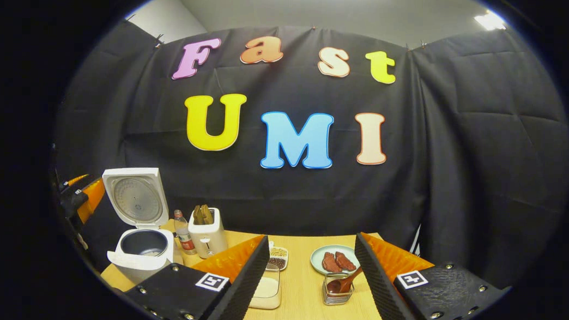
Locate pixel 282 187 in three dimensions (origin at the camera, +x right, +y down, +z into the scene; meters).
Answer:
(-0.013, 0.150, 0.831)

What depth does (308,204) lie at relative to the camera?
0.834 m

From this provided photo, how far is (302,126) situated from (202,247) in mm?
719

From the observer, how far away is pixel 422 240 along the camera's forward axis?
2.167 feet

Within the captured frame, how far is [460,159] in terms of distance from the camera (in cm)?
52.6

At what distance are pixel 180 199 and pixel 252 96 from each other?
71.9 centimetres

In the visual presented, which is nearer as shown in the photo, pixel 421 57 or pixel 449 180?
pixel 449 180

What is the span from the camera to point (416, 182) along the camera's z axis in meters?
0.755

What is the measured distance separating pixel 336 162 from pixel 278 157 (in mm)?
283

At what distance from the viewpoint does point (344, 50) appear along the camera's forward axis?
2.657 feet

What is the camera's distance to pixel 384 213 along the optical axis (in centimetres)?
81.6

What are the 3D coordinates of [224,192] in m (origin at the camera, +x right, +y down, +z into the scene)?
(-0.301, 0.177, 0.828)

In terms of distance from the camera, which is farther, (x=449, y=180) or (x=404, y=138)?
(x=404, y=138)

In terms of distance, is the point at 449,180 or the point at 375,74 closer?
the point at 449,180

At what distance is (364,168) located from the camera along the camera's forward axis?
32.52 inches

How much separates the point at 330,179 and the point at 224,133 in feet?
1.883

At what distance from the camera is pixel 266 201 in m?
0.833
